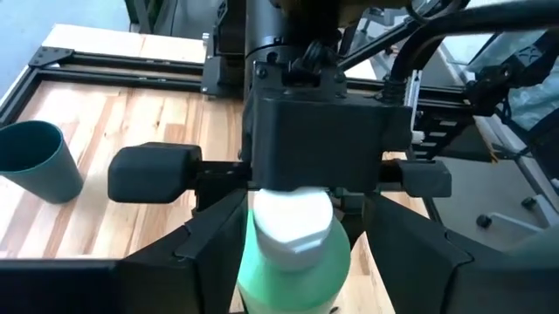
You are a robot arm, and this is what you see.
Q1. is the white cap at (x=293, y=219) more distant from the lens than the spot at (x=148, y=226)
Yes or no?
A1. no

Q2. So how far away from us is the spot at (x=279, y=23) in this picture? In cm, please.
A2. 15.4 centimetres

Q3. Camera-to-spot at (x=31, y=235) range? In cm, please.
A3. 38.2 centimetres

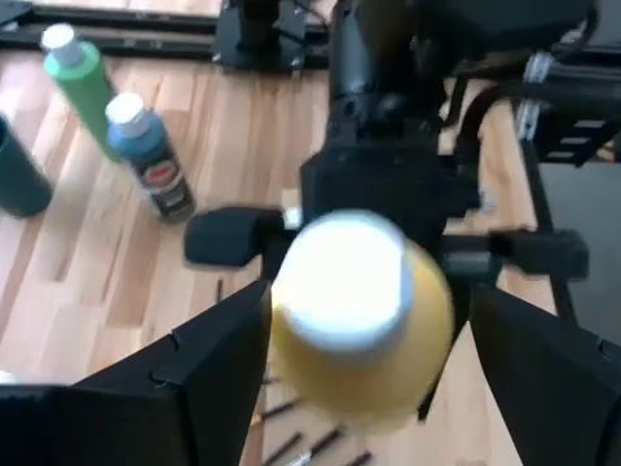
Q4. is the spot at (x=91, y=158) more distant from the lens than the spot at (x=571, y=180)
Yes or no?
A4. no

Q5. So how far away from us is the spot at (x=159, y=212) in this picture? In cm, please.
A5. 46.8 centimetres

Q6. Camera-to-spot at (x=208, y=184) range? In cm, please.
A6. 51.6 centimetres

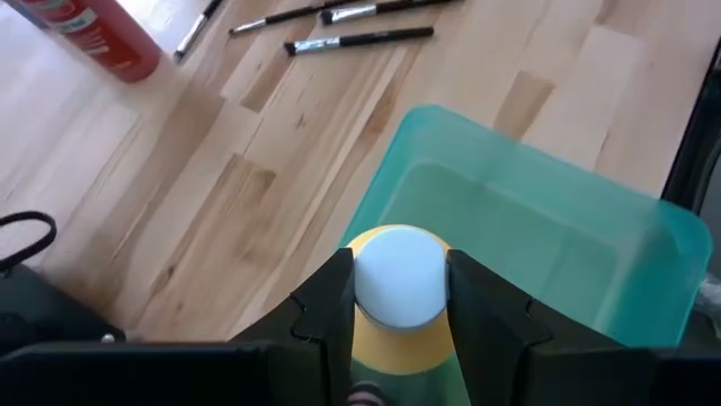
Q7. is the spot at (x=469, y=355) more distant from the lens than the teal bin at (x=531, y=203)
Yes or no?
A7. no

Q8. So how far away from us is the spot at (x=37, y=229) in this picture? In cm, please.
A8. 30.6 centimetres

Q9. Camera-to-spot at (x=576, y=96) range? In cm, please.
A9. 29.7 centimetres

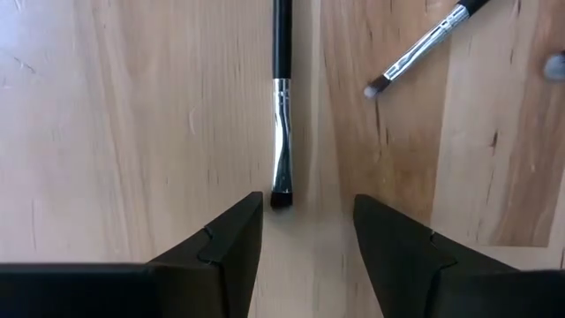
Q10. So how far away from us is the spot at (x=251, y=46) in this picture? In cm, please.
A10. 9.9 centimetres

Q11. Camera-to-brush at (x=282, y=132) range? In cm, please.
A11. 10.3 centimetres

